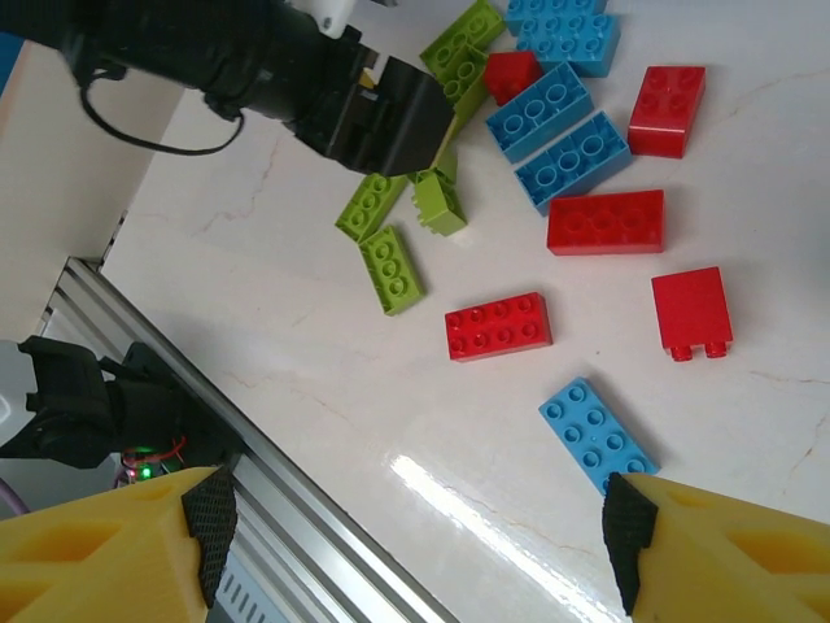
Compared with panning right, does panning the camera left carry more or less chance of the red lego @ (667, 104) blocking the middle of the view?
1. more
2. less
2
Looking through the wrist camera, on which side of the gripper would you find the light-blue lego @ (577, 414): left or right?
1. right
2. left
1
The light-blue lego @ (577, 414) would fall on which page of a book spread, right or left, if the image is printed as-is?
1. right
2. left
1
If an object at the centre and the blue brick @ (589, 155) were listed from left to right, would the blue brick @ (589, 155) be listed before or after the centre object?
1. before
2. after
2
